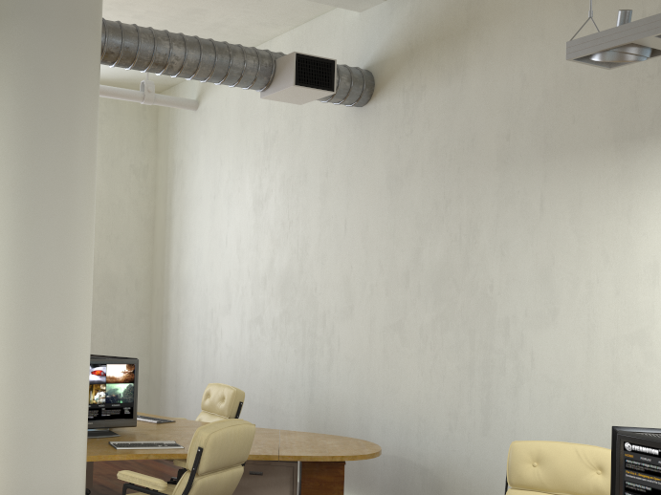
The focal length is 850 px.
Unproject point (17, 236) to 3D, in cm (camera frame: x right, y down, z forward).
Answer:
(-116, -5, 303)

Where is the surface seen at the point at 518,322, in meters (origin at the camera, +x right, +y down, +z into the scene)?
(1.23, 0.51, 6.08)

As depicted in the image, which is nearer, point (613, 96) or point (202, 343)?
point (613, 96)

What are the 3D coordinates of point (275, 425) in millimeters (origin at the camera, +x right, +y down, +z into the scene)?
(-528, 1724, 8219)

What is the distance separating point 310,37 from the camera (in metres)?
8.20

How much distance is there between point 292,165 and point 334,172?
0.66 meters

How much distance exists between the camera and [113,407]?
6013mm

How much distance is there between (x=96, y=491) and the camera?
24.0 feet

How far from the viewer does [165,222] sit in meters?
10.4

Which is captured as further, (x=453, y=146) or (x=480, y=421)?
(x=453, y=146)

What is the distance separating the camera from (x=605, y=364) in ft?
18.3

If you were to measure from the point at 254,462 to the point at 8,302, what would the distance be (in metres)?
3.22

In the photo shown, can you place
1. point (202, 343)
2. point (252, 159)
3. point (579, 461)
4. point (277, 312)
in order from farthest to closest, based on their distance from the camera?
1. point (202, 343)
2. point (252, 159)
3. point (277, 312)
4. point (579, 461)

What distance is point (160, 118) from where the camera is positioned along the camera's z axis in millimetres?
10664

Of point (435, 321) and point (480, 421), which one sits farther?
point (435, 321)

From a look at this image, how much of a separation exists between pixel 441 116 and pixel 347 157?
1100 mm

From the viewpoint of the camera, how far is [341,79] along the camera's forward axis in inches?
284

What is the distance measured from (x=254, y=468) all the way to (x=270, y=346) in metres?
2.57

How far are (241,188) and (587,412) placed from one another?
4.49m

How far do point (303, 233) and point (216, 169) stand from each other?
185 cm

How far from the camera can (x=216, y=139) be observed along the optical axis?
31.1 ft

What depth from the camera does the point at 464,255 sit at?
21.3 ft

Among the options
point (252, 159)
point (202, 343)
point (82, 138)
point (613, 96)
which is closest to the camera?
point (82, 138)
